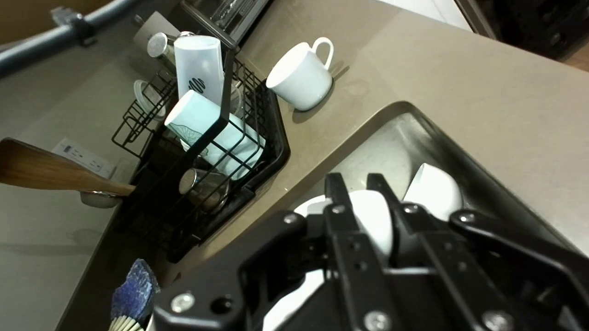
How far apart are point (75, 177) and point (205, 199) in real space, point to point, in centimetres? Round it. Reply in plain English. Point (75, 177) and point (205, 199) are 18 centimetres apart.
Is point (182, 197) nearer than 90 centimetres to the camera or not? Yes
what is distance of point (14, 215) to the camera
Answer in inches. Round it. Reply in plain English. The camera is separated from point (14, 215) by 20 inches.
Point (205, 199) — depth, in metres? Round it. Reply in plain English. Looking through the camera, point (205, 199) is about 0.50 metres away.
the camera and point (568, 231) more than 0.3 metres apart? No
